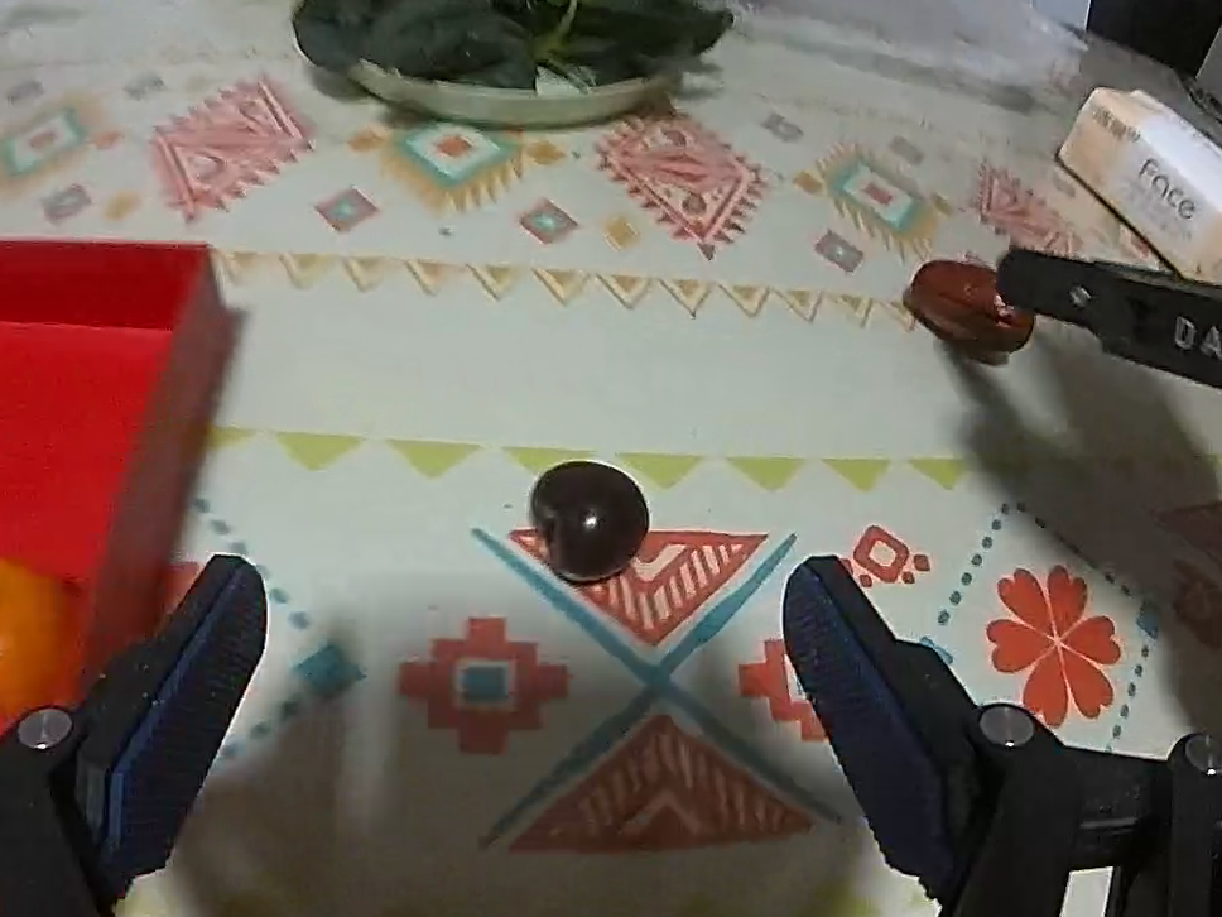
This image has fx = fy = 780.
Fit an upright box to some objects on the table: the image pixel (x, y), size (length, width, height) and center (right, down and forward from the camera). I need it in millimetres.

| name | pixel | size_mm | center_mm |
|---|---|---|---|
| dark round fruit | [591, 519] | [25, 24, 22] | [-5, 17, 183] |

